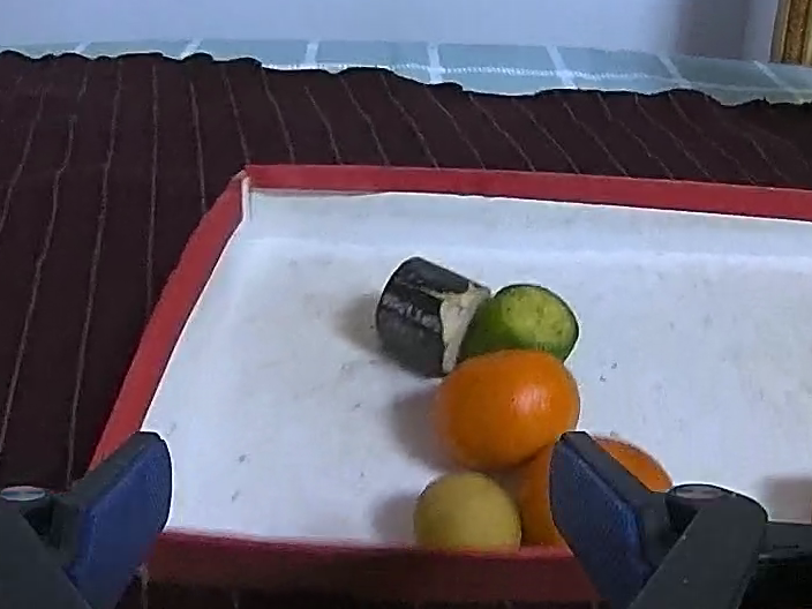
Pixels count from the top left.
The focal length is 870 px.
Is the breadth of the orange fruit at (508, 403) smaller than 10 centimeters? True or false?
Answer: true
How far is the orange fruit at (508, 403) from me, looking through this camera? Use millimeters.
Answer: About 236 millimeters.
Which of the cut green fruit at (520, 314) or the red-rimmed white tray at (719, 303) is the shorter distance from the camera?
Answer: The cut green fruit is closest.
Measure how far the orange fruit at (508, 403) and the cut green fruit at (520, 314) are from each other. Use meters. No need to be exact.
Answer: Somewhere around 0.05 meters.
